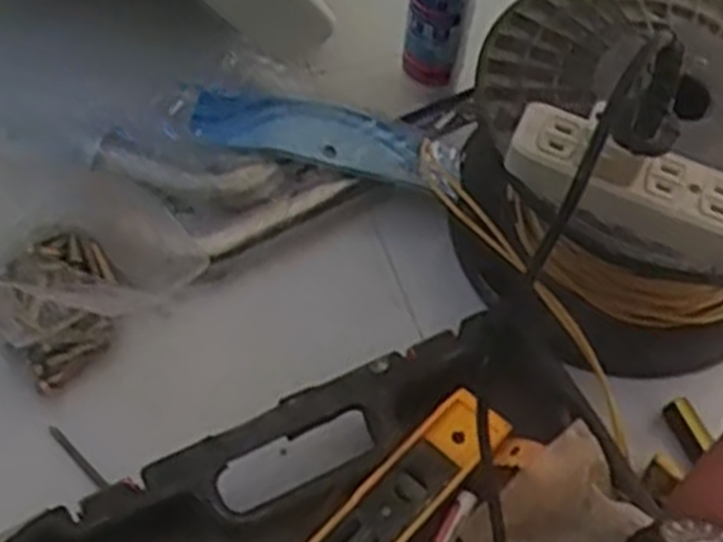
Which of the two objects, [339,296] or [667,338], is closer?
[667,338]

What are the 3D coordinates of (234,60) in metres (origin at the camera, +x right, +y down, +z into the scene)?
(-0.091, -0.151, 0.721)

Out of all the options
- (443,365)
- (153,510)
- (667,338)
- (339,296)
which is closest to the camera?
(153,510)

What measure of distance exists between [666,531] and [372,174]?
1.255ft

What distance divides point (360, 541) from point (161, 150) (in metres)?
0.313

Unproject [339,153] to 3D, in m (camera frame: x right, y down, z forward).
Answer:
(-0.015, -0.083, 0.710)

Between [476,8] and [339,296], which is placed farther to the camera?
[339,296]

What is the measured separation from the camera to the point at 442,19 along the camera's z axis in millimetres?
728

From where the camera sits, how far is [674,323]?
670 mm

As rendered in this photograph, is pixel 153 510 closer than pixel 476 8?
Yes

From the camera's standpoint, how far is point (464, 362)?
2.027ft

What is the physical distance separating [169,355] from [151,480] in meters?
0.129

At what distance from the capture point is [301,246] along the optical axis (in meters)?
0.725

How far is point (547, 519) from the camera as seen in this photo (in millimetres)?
545

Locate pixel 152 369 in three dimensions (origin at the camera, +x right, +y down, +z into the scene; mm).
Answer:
(-139, 66, 674)

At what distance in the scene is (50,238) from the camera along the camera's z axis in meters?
0.660

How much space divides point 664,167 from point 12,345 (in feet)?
1.365

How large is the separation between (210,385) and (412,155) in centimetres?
22.0

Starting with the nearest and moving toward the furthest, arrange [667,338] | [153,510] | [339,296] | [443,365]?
[153,510], [443,365], [667,338], [339,296]

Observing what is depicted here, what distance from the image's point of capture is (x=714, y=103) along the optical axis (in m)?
0.613

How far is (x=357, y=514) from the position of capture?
0.550 m

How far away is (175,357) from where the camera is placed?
2.242 feet

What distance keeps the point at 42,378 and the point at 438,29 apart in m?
0.370
